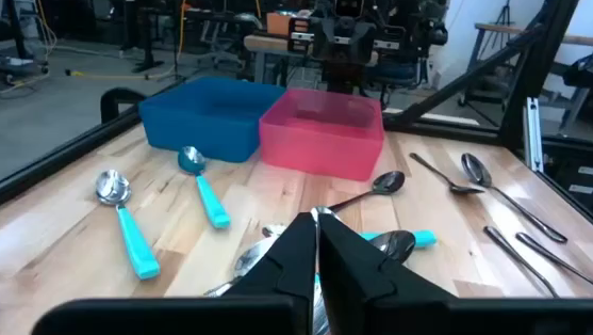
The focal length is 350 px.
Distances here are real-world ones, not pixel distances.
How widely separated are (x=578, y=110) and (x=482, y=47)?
118.7 centimetres

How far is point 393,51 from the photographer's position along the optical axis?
554 millimetres

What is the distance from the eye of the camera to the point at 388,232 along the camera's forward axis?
37.5 cm

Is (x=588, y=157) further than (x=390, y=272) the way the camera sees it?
Yes

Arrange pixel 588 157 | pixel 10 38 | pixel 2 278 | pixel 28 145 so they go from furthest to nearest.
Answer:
1. pixel 10 38
2. pixel 28 145
3. pixel 588 157
4. pixel 2 278

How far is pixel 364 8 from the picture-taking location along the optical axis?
54.0 centimetres

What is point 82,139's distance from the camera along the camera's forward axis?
0.502 meters

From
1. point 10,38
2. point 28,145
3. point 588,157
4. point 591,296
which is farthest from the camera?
point 10,38

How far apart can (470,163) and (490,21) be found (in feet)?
14.151

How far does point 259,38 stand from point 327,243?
6.469 ft

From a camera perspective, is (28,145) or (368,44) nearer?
(368,44)

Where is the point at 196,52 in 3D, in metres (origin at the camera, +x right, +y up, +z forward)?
(-1.477, 1.684, 5.008)

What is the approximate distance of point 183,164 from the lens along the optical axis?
48.1 cm

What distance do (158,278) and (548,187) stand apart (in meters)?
0.599

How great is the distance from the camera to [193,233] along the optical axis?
361 mm

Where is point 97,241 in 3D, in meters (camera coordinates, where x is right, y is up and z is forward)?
(-0.197, -0.073, 0.332)

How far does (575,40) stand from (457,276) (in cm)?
361.7

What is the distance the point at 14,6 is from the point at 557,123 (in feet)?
19.355

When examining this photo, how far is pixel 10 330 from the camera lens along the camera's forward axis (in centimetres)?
23.8

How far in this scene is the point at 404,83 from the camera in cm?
240.0

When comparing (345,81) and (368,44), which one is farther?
(345,81)

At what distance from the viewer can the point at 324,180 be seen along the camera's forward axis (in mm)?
500

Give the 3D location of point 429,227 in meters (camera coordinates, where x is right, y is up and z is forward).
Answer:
(0.162, -0.073, 0.426)
